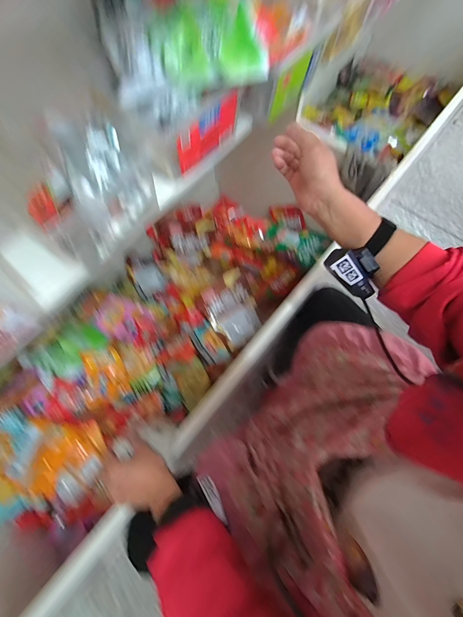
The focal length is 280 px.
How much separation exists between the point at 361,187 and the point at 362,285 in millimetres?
477

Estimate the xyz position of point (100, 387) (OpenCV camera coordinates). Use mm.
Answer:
(-381, 229, 820)

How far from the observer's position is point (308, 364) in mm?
641

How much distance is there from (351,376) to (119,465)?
16.30 inches

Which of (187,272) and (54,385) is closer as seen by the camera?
(54,385)

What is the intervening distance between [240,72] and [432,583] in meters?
0.57

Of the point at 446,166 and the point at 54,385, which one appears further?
the point at 446,166

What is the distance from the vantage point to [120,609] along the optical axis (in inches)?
34.43

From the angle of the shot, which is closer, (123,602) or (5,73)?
(5,73)

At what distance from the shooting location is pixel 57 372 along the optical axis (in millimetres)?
810

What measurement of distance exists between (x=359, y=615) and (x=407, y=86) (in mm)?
2073

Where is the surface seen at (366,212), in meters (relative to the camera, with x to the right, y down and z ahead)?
(0.170, -0.121, 0.356)

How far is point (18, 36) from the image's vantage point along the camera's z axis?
477 millimetres

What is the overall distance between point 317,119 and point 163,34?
1.22 m

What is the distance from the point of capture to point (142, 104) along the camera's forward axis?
426 mm

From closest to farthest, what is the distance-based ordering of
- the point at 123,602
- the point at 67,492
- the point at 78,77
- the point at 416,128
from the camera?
the point at 78,77 → the point at 67,492 → the point at 123,602 → the point at 416,128

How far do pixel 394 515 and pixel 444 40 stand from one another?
6.689ft

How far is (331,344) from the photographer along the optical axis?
1.923 ft

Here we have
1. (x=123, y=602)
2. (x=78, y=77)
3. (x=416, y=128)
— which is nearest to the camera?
(x=78, y=77)

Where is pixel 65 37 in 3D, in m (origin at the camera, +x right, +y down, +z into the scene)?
(-0.298, -0.487, 0.507)

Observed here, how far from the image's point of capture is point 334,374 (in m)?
0.53

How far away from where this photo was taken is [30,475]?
0.67 metres

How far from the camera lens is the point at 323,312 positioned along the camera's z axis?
0.80 m
